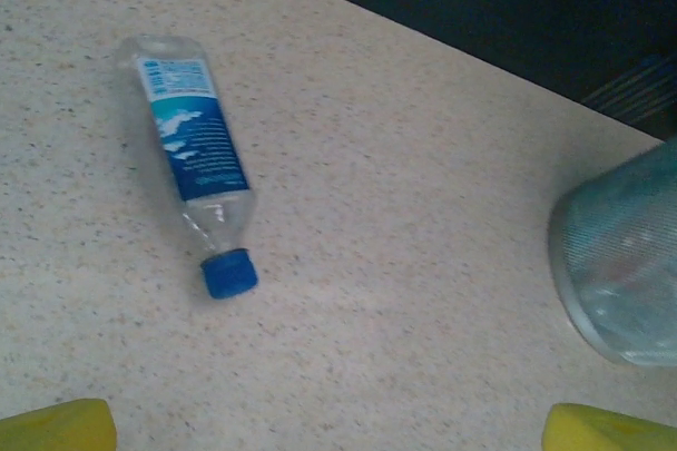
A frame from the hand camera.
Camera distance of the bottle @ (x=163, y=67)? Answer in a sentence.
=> The bottle @ (x=163, y=67) sits 25.0 cm from the camera.
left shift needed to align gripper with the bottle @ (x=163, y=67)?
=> yep
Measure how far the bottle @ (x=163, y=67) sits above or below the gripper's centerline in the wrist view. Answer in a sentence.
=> In the gripper's frame, the bottle @ (x=163, y=67)'s up/down displacement from the approach line is 6.2 cm up.
